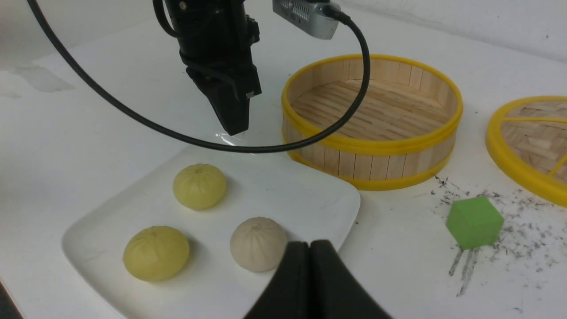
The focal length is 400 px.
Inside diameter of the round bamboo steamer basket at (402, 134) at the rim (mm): 209
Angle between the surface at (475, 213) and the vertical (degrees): 88
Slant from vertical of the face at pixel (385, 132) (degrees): 89
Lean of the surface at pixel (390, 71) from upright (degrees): 12
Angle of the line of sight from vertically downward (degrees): 51
